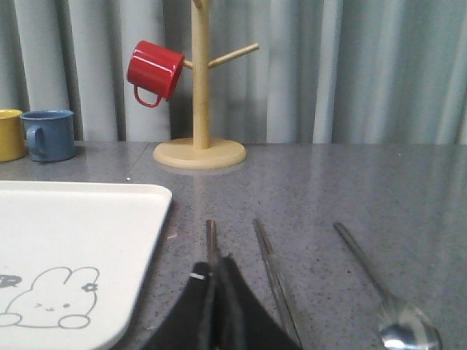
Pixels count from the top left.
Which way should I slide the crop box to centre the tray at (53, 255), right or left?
Left.
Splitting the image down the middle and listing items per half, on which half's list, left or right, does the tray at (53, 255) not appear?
Right.
